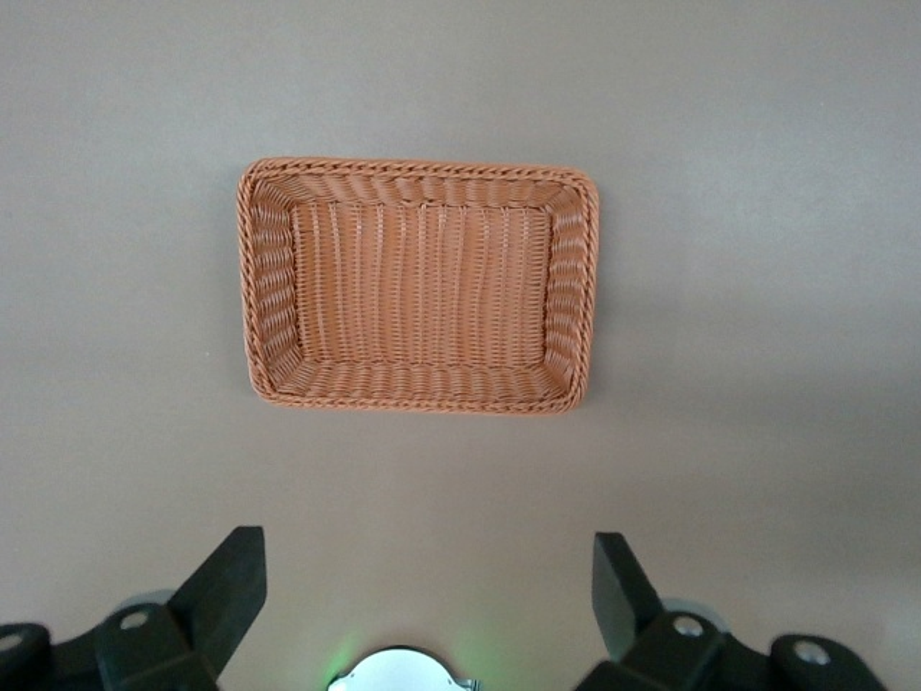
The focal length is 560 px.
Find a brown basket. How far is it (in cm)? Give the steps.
Position in the image: (410, 284)
Endpoints: (242, 280), (593, 291)
Size in pixels = sqrt((593 - 242)**2 + (291 - 280)**2) = 351 px
True size ~ 34.4 cm
Distance = focal length * true size / size in pixels = 560 * 34.4 / 351 = 54.9 cm
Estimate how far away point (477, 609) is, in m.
0.70
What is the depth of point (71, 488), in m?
0.66
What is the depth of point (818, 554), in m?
0.69
